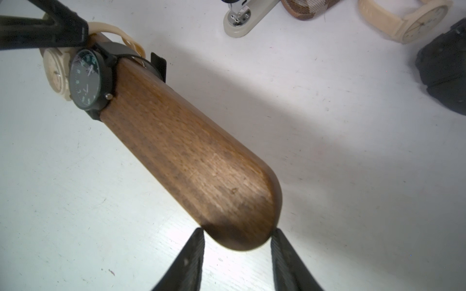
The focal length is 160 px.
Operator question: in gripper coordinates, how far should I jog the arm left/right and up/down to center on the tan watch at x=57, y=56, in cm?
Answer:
The gripper should go 13.0 centimeters left and 8.9 centimeters up.
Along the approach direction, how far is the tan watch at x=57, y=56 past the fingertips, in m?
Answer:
Estimated 0.069 meters.
